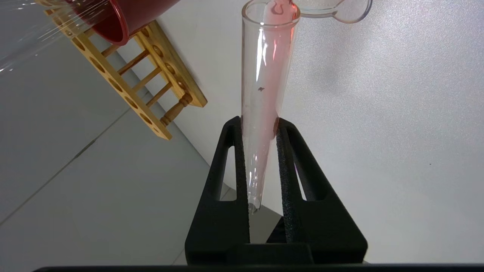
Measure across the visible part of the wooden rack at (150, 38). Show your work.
Physical size: about 9.3 cm
Opposite edges: (117, 92), (170, 43)
Size in the image = sqrt((170 - 117)^2 + (92 - 43)^2) = 72 px
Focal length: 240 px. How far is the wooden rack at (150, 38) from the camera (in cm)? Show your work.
Depth = focal length * physical size / size in the image = 240 * 9.3 / 72 = 31.0 cm
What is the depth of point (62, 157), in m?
0.46
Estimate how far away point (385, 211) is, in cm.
30.0
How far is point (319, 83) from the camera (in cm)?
21.1
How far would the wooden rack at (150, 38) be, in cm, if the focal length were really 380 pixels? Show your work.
Depth = focal length * physical size / size in the image = 380 * 9.3 / 72 = 49.1 cm
